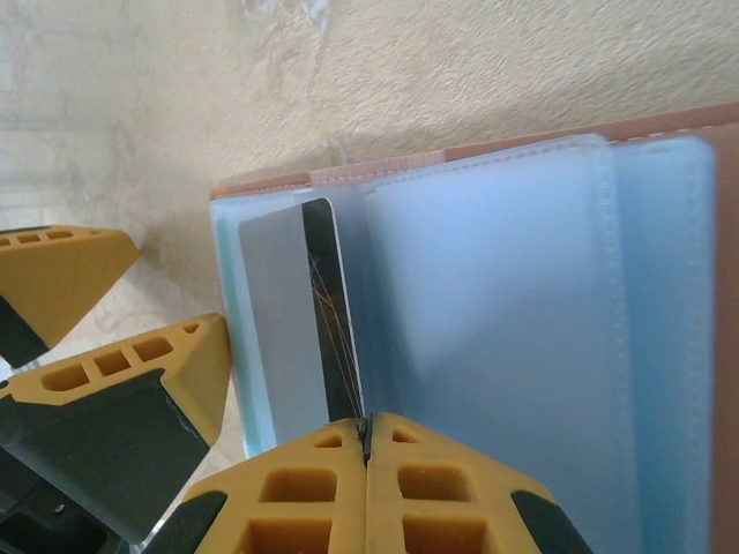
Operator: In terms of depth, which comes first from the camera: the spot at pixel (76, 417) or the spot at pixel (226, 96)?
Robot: spot at pixel (76, 417)
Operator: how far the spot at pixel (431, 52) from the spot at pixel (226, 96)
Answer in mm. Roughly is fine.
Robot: 83
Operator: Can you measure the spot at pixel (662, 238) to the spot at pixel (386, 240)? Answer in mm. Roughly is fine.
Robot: 56
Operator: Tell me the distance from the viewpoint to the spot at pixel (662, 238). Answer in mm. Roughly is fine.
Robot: 71
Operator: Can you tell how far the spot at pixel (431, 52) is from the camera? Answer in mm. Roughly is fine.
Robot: 97
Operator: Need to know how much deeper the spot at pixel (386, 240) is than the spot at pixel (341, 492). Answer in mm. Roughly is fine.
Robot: 45
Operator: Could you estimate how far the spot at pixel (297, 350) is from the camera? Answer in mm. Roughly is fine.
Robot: 135
